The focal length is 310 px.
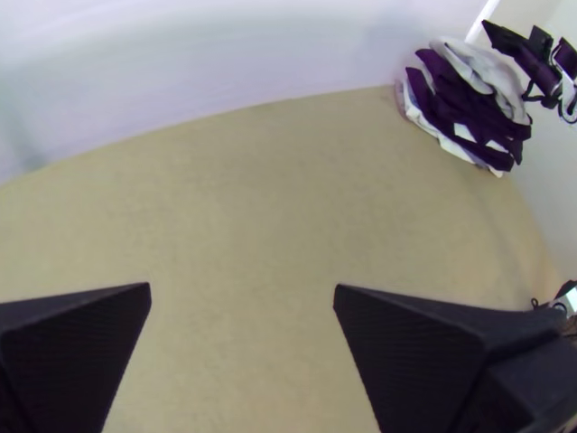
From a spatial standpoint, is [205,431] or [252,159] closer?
[205,431]

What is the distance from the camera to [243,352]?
1.207ft

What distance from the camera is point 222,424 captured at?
12.56 inches

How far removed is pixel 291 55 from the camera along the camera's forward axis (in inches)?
24.17

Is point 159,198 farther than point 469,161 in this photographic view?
No

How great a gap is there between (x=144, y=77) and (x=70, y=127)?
171 millimetres

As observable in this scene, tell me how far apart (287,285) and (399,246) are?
0.210 metres

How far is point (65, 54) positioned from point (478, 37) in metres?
1.228

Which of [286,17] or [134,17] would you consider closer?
[134,17]

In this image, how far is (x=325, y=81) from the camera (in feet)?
2.454

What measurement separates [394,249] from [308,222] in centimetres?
15.5

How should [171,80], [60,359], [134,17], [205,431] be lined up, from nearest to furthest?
1. [60,359]
2. [205,431]
3. [134,17]
4. [171,80]

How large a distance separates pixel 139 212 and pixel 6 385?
419 millimetres

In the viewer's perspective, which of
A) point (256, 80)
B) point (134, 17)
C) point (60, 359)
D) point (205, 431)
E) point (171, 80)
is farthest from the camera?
point (256, 80)

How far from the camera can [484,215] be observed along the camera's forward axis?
608 millimetres

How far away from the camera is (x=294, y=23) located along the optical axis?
543mm

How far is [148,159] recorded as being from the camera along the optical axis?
45.6 centimetres

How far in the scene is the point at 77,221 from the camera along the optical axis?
1.245ft

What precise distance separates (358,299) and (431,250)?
48.5cm

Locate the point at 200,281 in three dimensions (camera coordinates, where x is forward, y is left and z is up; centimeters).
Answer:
(39.5, 11.5, -8.7)

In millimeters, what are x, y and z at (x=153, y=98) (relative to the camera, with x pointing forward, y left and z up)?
(522, 250, 227)

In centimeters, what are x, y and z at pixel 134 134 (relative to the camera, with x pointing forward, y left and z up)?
(56.5, 31.1, 17.0)

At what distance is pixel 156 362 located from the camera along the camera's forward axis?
33.2 centimetres
